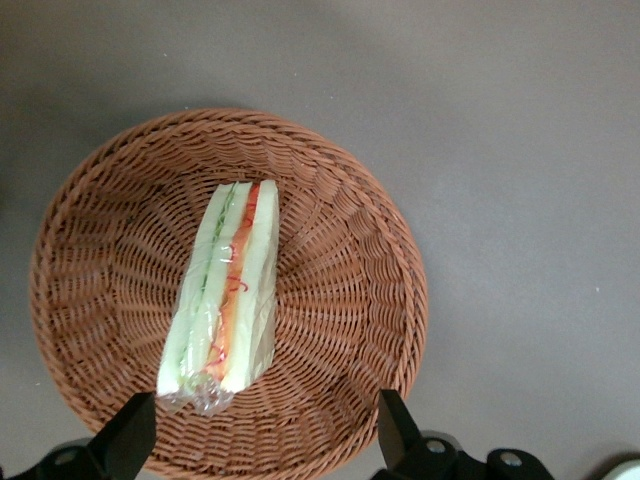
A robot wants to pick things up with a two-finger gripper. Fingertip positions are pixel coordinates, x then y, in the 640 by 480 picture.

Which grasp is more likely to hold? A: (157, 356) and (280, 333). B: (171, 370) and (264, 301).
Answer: A

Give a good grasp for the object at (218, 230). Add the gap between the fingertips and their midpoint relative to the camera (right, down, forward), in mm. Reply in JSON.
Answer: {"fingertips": [[155, 334], [278, 339]], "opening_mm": 74, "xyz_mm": [-63, 55, 231]}

